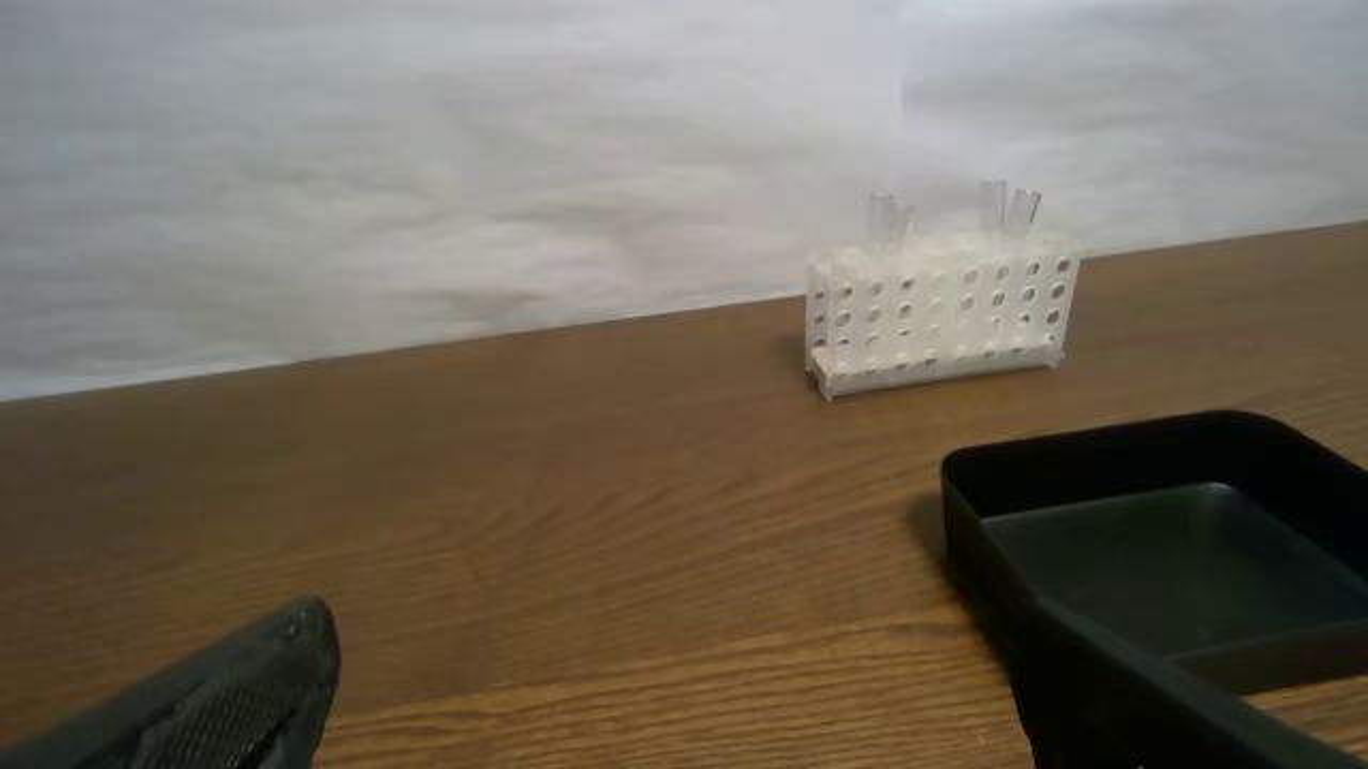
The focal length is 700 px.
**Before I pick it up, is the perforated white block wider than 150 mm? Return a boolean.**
False

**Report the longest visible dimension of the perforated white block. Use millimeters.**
187

